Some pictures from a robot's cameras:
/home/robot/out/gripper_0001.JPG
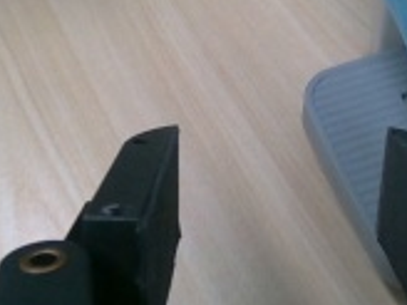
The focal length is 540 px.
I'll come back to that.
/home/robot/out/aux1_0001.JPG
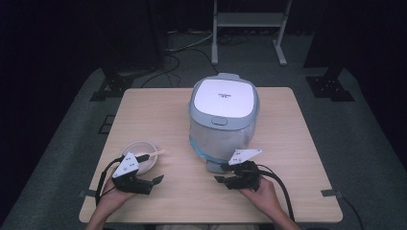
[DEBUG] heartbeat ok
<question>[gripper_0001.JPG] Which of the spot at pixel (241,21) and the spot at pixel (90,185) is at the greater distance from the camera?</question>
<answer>Looks like the spot at pixel (241,21).</answer>
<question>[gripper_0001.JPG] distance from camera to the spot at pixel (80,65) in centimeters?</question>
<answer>Estimated at 20.7 cm.</answer>
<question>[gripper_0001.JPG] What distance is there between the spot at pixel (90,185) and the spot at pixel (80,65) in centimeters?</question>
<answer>roughly 5.2 cm</answer>
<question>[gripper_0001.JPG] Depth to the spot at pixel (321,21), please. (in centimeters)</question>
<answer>20.4 cm from the camera.</answer>
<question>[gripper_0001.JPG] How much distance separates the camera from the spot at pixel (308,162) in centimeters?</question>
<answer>It's 17.5 cm away.</answer>
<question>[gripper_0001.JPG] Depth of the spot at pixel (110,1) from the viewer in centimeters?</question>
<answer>That's 22.3 cm.</answer>
